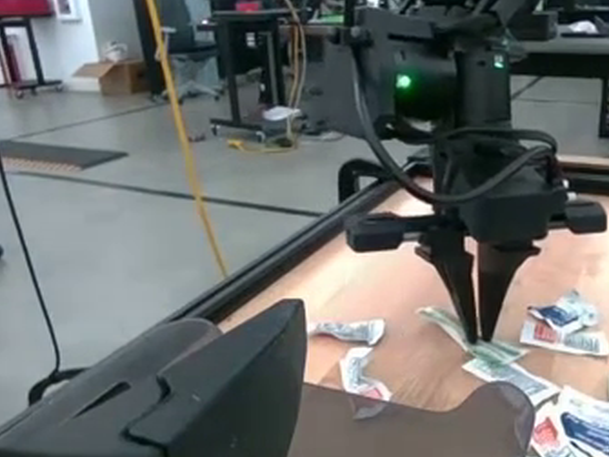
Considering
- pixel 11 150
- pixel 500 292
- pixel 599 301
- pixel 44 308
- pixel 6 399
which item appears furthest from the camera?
pixel 11 150

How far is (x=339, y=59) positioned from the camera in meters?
0.348

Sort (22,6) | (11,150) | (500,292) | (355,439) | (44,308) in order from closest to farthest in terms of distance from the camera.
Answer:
1. (355,439)
2. (500,292)
3. (44,308)
4. (11,150)
5. (22,6)

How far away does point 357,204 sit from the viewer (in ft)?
2.214

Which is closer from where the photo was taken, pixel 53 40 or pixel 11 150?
pixel 11 150

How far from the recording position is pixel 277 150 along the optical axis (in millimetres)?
4217

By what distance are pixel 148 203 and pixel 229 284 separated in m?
2.968

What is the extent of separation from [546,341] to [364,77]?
0.227 m

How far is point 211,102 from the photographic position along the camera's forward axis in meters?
5.294

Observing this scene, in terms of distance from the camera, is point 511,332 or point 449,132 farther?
point 511,332

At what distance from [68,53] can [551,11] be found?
5.146 meters

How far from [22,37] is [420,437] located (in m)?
6.030

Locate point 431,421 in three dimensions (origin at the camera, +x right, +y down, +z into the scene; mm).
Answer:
(74, 112, 338)

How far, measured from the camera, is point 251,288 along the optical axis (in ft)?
1.686

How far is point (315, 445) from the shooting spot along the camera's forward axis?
1.104 ft

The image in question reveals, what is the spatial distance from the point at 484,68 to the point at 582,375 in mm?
210

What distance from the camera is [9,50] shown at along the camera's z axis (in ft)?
18.132

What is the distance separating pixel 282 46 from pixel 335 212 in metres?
4.097

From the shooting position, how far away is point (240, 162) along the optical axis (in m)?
3.975

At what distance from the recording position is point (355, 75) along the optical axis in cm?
33.3

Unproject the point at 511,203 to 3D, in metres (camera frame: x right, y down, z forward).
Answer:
(0.120, -0.015, 0.329)

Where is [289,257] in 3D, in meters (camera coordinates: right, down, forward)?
(-0.012, 0.027, 0.561)

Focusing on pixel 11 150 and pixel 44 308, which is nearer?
pixel 44 308
